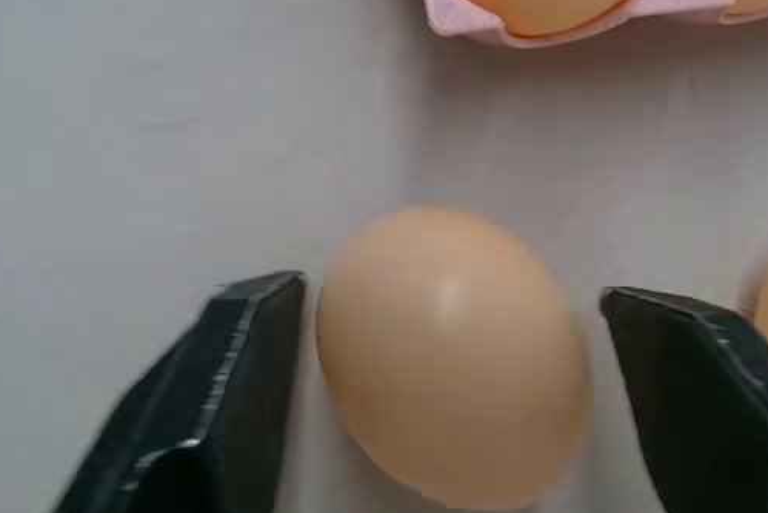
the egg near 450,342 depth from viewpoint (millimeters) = 81
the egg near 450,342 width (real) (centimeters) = 3.7
